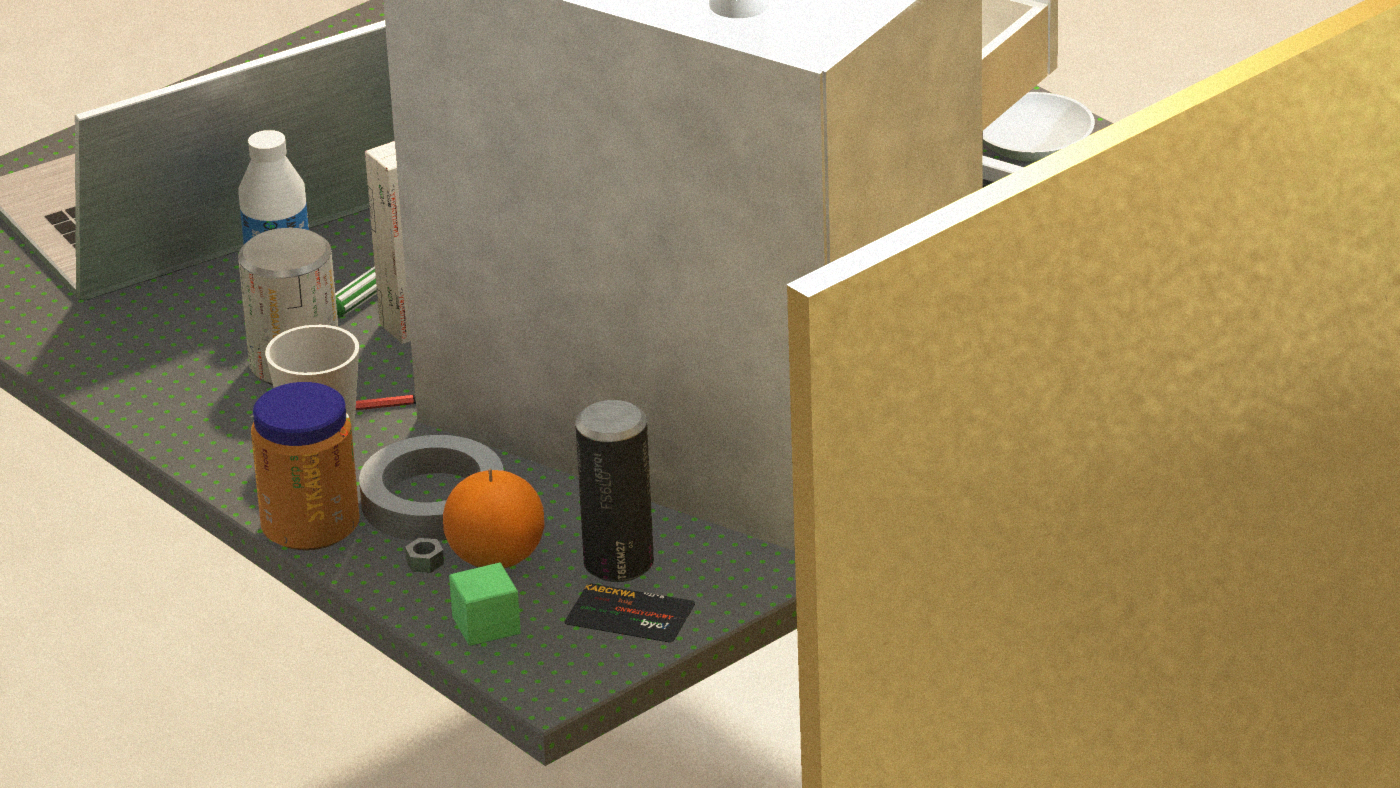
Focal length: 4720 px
Operator: the jar at <304, 466> further than 2 m from cam
Robot: yes
Operator: So how far away from us is the bowl at <1039, 127> in this picture in m?
Robot: 4.09
Operator: How far does the spot at <37, 395> lie from the point of view of this shot in m?
Robot: 3.81
Operator: am i right that the spot at <60, 243> is further from camera than the spot at <1014, 597>
Robot: yes
